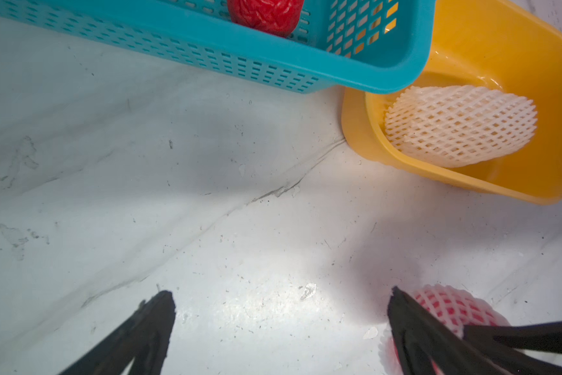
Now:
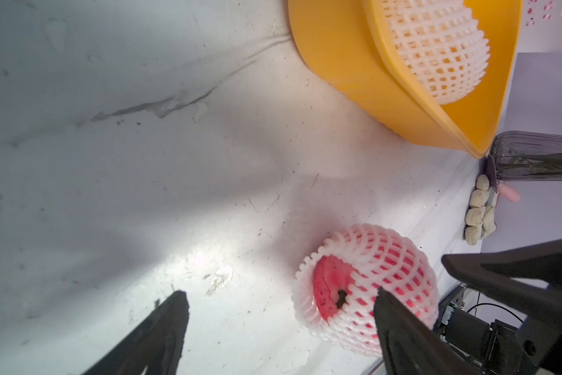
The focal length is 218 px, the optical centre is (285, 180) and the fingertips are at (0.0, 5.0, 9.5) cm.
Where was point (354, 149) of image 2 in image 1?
[409, 202]
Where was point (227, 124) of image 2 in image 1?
[309, 196]
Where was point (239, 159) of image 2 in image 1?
[317, 215]
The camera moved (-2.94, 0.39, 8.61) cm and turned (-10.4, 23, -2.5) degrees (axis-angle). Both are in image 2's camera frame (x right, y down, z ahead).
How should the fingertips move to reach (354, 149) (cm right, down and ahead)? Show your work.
Same point in image 1: (409, 202)
Lens distortion: small
Corrected for the turn = (409, 202) rotated by (10.4, -23, 2.5) degrees = (310, 164)
Shift in x = 310 - 354 = -44 px
Pixels from centre = 310 - 285 = 25 px
Depth = (focal length · move right - pixels from centre · move ahead) / shift = (218 · (-2.94) - 25 · 8.61) / (-44) = (-640.92 - 215.25) / (-44) = -856.17 / (-44) = 19.5 cm
Right of the camera ≈ 6.2 cm
Down from the camera ≈ -2.6 cm
Offset = (right, down, depth) - fingertips = (6.2, -2.6, 19.5) - (0.0, 5.0, 9.5) = (6.2, -7.6, 10.0) cm
Between the fingers? no
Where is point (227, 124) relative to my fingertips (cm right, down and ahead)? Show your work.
Same point in image 1: (309, 196)
Lens distortion: small, but non-square pixels can throw off triangulation
Depth by eye ≈ 12.3 cm
Right of the camera ≈ -3.3 cm
Down from the camera ≈ -3.0 cm
Offset = (right, down, depth) - fingertips = (-3.3, -3.0, 12.3) - (0.0, 5.0, 9.5) = (-3.3, -8.0, 2.8) cm
Between the fingers? no
